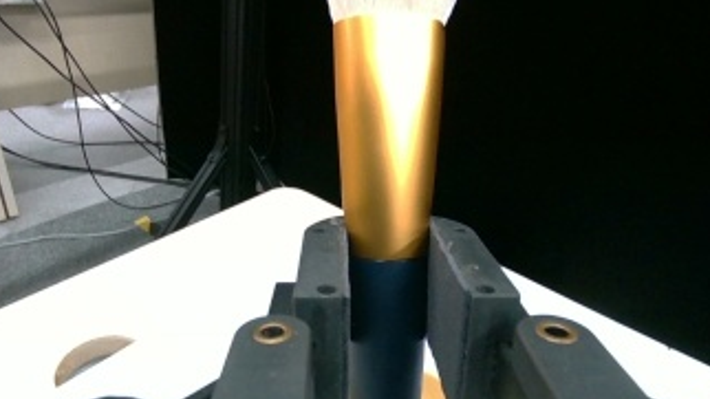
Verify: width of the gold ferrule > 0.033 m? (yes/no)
no
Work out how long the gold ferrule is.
0.042 m
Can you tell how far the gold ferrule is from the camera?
0.080 m
